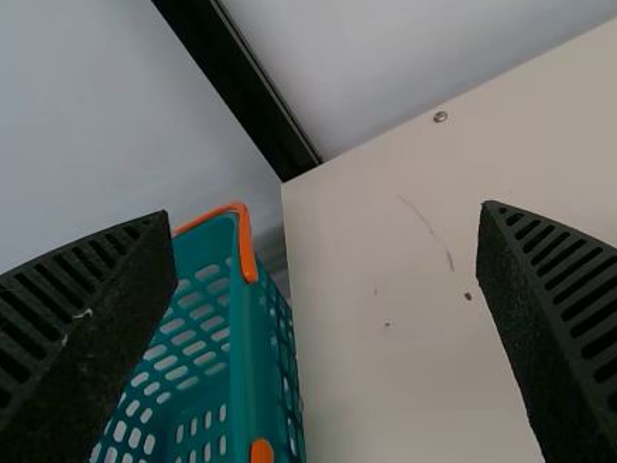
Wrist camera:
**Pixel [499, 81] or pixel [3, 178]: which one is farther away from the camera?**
pixel [3, 178]

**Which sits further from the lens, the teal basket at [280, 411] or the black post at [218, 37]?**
black post

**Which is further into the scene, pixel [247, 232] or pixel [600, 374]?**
pixel [247, 232]

